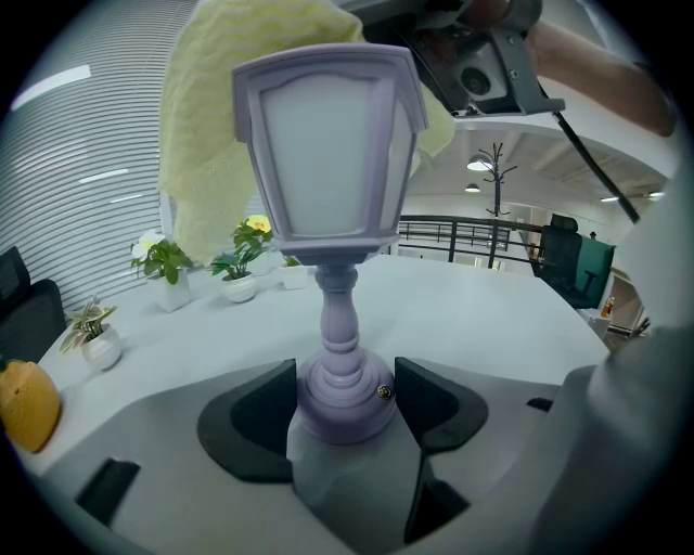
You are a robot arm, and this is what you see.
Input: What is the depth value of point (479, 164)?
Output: 7.8 ft
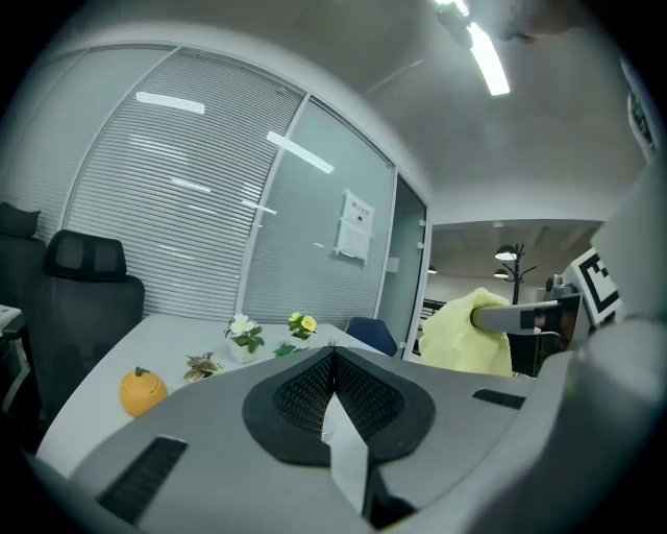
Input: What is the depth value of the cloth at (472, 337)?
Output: 0.5 ft
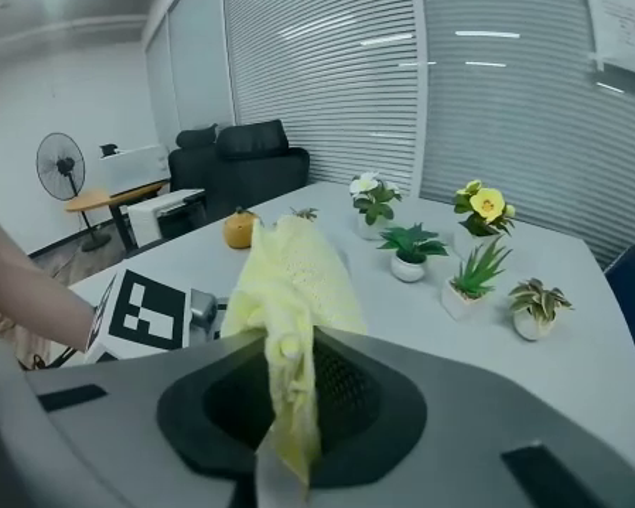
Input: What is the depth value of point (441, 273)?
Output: 1.3 ft
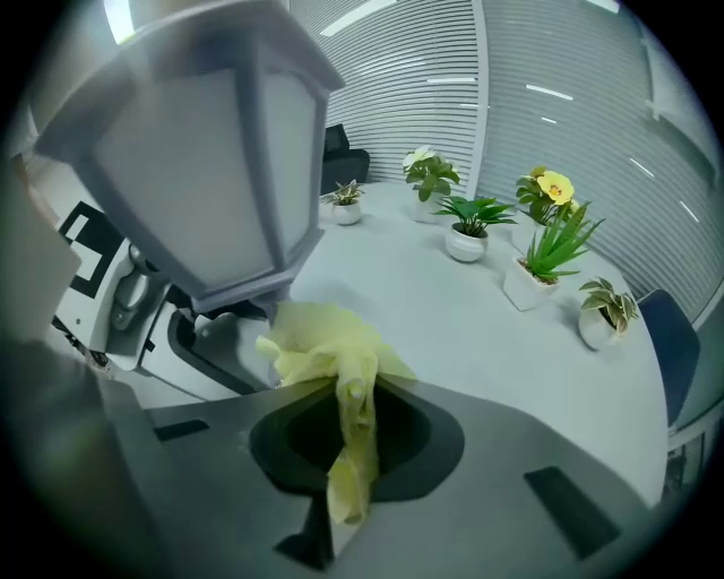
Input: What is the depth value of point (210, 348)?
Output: 0.5 ft
